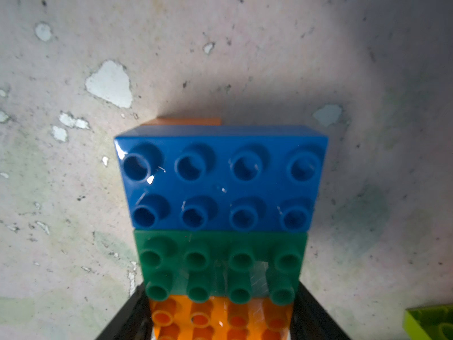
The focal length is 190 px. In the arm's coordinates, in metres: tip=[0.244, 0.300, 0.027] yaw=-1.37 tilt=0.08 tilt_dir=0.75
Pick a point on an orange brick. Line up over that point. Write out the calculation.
Orange brick: at (220, 321)
Going straight down, the gripper lands at: (216, 284)
Gap right in the image ≈ 0.002 m
Gap up in the image ≈ -0.001 m
Image right, in the arm's axes = (cos(yaw), sin(yaw)) = (cos(-1.37), sin(-1.37)) = (0.199, -0.980)
Image up, in the arm's axes = (-sin(yaw), cos(yaw)) = (0.980, 0.199)
Move = gap right · image right + gap up · image up = 0.002 · (0.199, -0.980) + (-0.001) · (0.980, 0.199) = (-0.001, -0.002) m
New position = tip + move = (0.244, 0.300) + (-0.001, -0.002) = (0.243, 0.298) m
Distance to move = √((-0.001)² + (-0.002)²) = 0.002 m
Lined up before moving (within 0.02 m)? 0.002 < 0.02, so yes
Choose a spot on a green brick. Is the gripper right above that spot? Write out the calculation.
Green brick: at (220, 262)
Going straight down, the gripper lands at: (216, 284)
Gap right in the image ≈ 0.002 m
Gap up in the image ≈ 0.029 m
Image right, in the arm's axes = (cos(yaw), sin(yaw)) = (cos(-1.37), sin(-1.37)) = (0.199, -0.980)
Image up, in the arm's axes = (-sin(yaw), cos(yaw)) = (0.980, 0.199)
Move = gap right · image right + gap up · image up = 0.002 · (0.199, -0.980) + 0.029 · (0.980, 0.199) = (0.029, 0.004) m
New position = tip + move = (0.244, 0.300) + (0.029, 0.004) = (0.273, 0.304) m
Distance to move = √(0.029² + 0.004²) = 0.029 m
Lined up (within 0.02 m)? 0.029 ≥ 0.02, so no
